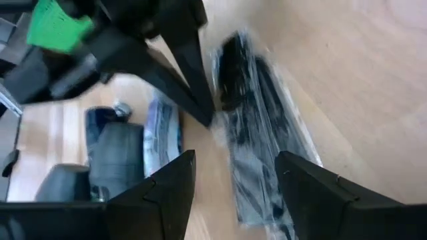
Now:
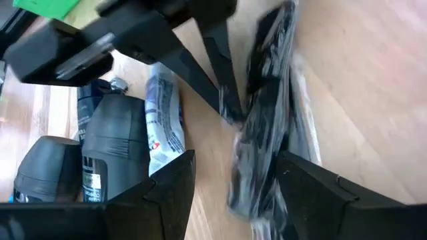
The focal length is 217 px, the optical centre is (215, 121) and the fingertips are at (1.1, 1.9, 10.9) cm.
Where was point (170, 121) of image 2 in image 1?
[167, 146]
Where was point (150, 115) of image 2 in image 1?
[147, 140]
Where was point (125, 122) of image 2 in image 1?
[125, 149]
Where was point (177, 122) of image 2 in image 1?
[174, 147]
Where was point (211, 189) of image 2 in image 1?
[213, 211]
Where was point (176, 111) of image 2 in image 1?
[174, 135]
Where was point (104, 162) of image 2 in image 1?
[108, 190]
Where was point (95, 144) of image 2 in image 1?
[99, 171]
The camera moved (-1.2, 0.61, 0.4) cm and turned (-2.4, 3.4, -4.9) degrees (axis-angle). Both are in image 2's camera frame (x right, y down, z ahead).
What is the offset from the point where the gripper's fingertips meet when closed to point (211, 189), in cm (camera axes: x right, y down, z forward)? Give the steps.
In image 1: (213, 211)
Lens distortion: small
Without the rotation = (213, 211) rotated by (2.4, -3.4, 4.9) degrees = (193, 200)
Parallax in x = 193 - 211 = -18 px
Pixels from centre = 193 - 215 = -22 px
Depth = (focal length * move right - pixels from centre * move ahead) / parallax = (217 * (-1.2) - (-22) * 0.4) / (-18) = (-260.4 - (-8.8)) / (-18) = -251.6 / (-18) = 14.0 cm
Right of the camera = (x - centre x) * depth / focal length = (211 - 215) * 14.0 / 217 = -0.3 cm
Down from the camera = (y - centre y) * depth / focal length = (189 - 121) * 14.0 / 217 = 4.4 cm
From the fingertips = (right, down, depth) - fingertips = (-0.3, 4.4, 14.0) - (1.1, 1.9, 10.9) = (-1.4, 2.5, 3.1) cm
Is that point where the fingertips would close? no
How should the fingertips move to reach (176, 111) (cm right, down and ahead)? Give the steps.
In image 1: (174, 135)
Lens distortion: small
Without the rotation = (174, 135) rotated by (2.4, -3.4, 4.9) degrees = (160, 122)
Parallax in x = 160 - 176 = -16 px
Pixels from centre = 160 - 215 = -55 px
Depth = (focal length * move right - pixels from centre * move ahead) / parallax = (217 * (-1.2) - (-55) * 0.4) / (-16) = (-260.4 - (-22)) / (-16) = -238.4 / (-16) = 14.9 cm
Right of the camera = (x - centre x) * depth / focal length = (176 - 215) * 14.9 / 217 = -2.7 cm
Down from the camera = (y - centre y) * depth / focal length = (111 - 121) * 14.9 / 217 = -0.7 cm
From the fingertips = (right, down, depth) - fingertips = (-2.7, -0.7, 14.9) - (1.1, 1.9, 10.9) = (-3.8, -2.6, 4.0) cm
Is that point where the fingertips would close? no
